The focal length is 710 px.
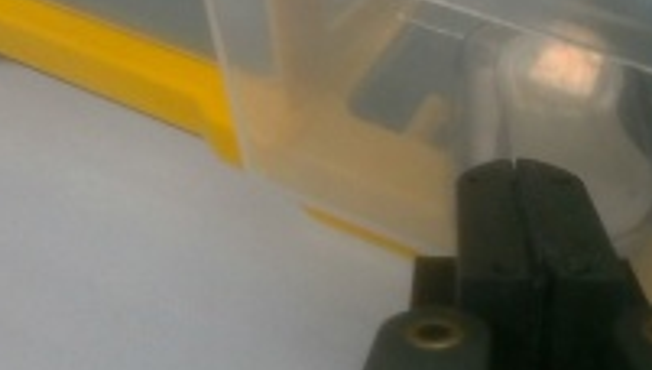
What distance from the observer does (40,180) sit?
0.189 meters

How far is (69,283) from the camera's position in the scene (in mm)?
168

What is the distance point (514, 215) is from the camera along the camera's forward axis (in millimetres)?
84

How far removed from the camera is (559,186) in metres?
0.086

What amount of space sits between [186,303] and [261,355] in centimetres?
2.2

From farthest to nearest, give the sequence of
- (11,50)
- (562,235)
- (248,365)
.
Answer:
(11,50) > (248,365) > (562,235)

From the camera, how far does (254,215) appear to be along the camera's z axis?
17.6cm

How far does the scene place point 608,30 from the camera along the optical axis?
6.4 cm

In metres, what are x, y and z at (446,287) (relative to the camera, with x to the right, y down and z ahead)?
(0.015, 0.012, 0.084)

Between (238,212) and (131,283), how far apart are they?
29 millimetres

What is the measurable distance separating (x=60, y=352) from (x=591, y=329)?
0.394 ft

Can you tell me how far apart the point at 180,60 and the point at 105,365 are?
7.2cm

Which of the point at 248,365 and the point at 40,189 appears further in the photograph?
the point at 40,189

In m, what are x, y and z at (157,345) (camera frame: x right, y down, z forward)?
(-0.034, 0.034, 0.157)

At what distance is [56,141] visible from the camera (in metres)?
0.197

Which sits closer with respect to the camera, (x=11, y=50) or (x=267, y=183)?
(x=267, y=183)

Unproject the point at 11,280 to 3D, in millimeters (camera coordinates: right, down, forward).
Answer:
(-68, 21, 170)

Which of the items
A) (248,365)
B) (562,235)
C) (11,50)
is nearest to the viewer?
(562,235)

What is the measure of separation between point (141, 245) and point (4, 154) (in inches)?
1.95

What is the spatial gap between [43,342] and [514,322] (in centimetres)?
11.7

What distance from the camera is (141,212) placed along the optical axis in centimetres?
18.0

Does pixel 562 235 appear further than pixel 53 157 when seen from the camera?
No

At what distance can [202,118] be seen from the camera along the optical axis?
17.3 centimetres
